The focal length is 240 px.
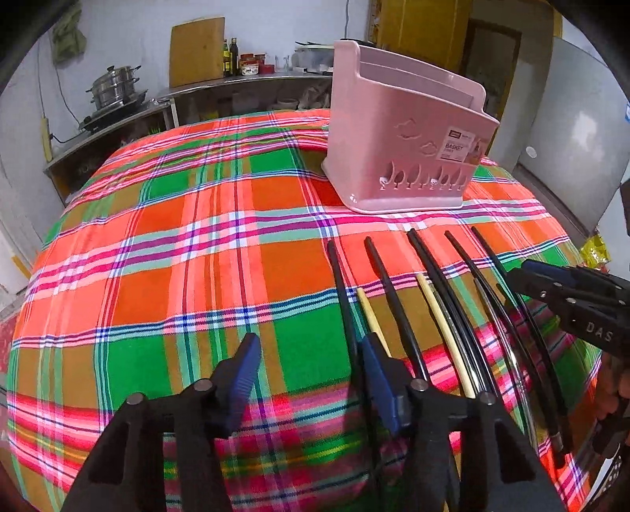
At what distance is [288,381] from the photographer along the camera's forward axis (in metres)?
0.112

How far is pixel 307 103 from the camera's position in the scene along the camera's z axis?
4.148 feet

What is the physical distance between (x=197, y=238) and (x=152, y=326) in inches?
2.86

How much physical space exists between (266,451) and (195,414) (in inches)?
1.99

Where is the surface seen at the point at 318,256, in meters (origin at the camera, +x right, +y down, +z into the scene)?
(0.004, -0.013, 0.160)

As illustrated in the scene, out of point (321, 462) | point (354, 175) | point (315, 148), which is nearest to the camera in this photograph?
point (321, 462)

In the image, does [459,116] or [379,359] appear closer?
[379,359]

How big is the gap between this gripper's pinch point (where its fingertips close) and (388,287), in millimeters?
57

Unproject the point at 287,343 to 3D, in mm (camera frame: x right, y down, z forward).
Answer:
(-13, 36, 125)

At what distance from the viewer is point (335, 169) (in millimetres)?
212

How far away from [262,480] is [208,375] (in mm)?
60

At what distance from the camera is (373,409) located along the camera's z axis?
10.5cm

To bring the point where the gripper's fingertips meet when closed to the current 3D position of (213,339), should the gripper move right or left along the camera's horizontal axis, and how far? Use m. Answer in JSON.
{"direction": "left", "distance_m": 0.054}

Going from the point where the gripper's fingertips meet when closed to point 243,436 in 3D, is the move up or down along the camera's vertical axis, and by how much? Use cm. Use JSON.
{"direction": "down", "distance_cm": 4.2}

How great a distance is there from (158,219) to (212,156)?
0.352 feet

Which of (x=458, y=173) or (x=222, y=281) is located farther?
(x=458, y=173)

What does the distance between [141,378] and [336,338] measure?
114 mm

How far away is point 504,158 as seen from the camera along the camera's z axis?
189.2 cm

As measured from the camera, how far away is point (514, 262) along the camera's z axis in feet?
0.575

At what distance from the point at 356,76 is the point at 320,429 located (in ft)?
0.710

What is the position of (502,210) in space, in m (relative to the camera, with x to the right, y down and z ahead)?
(0.242, -0.083, 0.229)

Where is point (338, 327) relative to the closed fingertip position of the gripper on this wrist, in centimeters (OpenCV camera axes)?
(1.5, -0.6, 0.1)

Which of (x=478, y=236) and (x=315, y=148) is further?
(x=315, y=148)

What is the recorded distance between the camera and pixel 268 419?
99 millimetres

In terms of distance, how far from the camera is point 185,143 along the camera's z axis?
10.83 inches

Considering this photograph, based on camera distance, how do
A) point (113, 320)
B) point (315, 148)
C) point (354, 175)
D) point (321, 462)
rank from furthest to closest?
1. point (315, 148)
2. point (354, 175)
3. point (113, 320)
4. point (321, 462)

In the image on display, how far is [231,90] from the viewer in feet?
3.388
